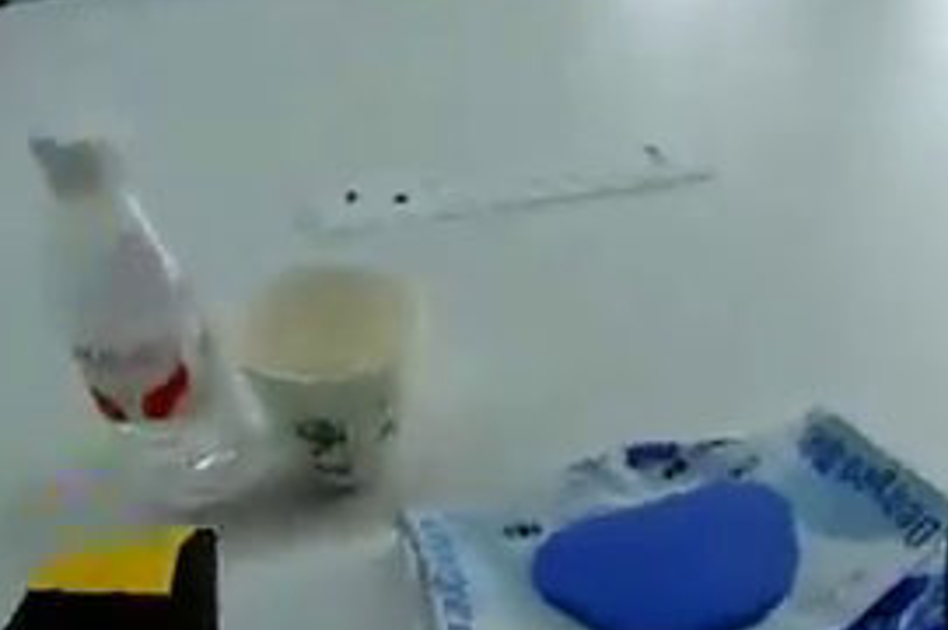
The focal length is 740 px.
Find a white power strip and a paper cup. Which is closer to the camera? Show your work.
White power strip: at (369, 201), depth ≈ 47.4 cm
Paper cup: at (330, 323), depth ≈ 28.8 cm
Comparison: 28.8 < 47.4
Closer to the camera: paper cup
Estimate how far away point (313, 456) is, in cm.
27.6
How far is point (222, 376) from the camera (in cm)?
25.2
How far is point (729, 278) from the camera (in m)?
0.45
